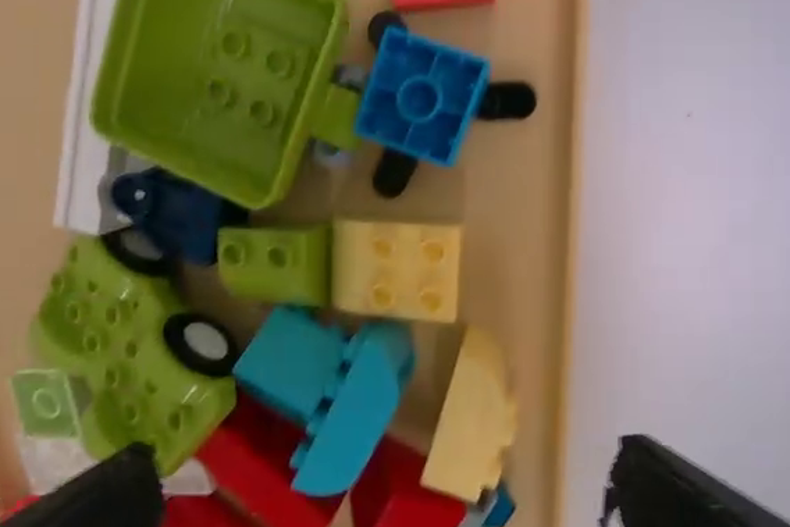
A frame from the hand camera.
Query: Relative to where the hand is now, is the wooden tray at (557, 282) left or right?
Options: left | right
Result: right
Query: how much further forward from the jaw tips to the wooden tray at (557, 282)
Options: 3.8 in | 2.6 in
Result: 3.8 in
